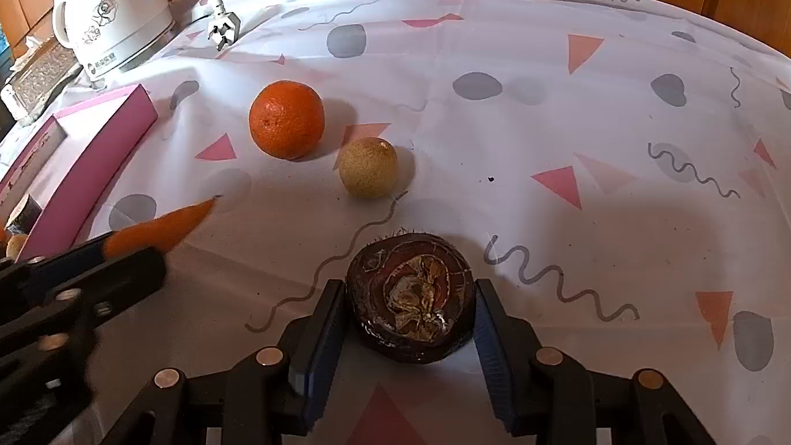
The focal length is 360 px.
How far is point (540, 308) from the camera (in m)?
0.115
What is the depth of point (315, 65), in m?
0.232
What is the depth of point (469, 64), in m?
0.219
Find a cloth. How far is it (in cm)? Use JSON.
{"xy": [660, 191], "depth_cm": 14.5}
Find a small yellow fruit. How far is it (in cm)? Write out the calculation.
Position in the image: (368, 165)
Opposite edges: (368, 136), (368, 198)
Apparent span = 198 - 136 = 62 px
True span ~ 2.6 cm
Distance from the camera = focal length * true span / apparent span = 360 * 2.6 / 62 = 15.1 cm
